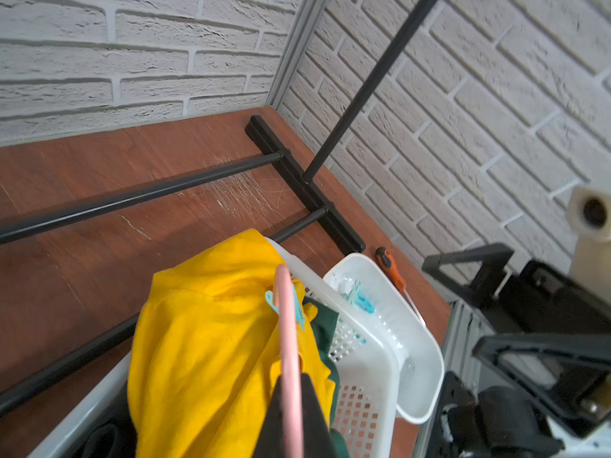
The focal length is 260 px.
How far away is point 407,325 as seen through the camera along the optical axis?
493 millimetres

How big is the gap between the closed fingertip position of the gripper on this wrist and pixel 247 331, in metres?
0.143

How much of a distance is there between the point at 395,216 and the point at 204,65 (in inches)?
22.15

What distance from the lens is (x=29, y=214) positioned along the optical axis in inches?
12.33

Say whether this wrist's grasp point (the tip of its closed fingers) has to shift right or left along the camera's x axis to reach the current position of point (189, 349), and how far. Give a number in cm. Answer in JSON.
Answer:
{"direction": "left", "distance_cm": 8.8}

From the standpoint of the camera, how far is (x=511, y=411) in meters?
0.367

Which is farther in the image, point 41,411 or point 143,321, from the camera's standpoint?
point 41,411

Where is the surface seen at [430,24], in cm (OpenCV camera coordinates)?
(24.4, -37.6, 52.7)

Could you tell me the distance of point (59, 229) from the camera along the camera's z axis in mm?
322

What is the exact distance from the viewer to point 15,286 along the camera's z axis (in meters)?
0.271

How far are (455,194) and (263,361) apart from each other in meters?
0.578

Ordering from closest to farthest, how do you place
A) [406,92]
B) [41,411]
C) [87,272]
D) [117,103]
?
[41,411] < [87,272] < [117,103] < [406,92]

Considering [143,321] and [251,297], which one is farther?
[251,297]

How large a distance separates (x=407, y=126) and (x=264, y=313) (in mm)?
548

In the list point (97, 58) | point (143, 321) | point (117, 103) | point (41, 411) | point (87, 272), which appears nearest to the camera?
point (143, 321)

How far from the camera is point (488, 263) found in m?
0.253

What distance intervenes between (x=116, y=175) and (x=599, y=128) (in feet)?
2.615

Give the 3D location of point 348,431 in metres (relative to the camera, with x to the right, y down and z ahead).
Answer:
(0.052, 0.232, 0.311)

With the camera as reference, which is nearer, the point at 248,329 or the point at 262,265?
the point at 248,329

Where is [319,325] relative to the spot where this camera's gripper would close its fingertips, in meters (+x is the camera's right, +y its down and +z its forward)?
(0.021, 0.071, 0.254)

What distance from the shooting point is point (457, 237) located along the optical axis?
25.19 inches

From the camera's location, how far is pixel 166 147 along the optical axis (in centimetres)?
48.0

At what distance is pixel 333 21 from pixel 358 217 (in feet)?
1.444

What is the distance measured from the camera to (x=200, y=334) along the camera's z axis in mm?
210

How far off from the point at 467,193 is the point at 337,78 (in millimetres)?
407

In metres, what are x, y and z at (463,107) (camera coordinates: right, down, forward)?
(0.319, -0.232, 0.543)

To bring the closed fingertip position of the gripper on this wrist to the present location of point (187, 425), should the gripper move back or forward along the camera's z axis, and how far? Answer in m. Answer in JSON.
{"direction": "forward", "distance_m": 0.069}
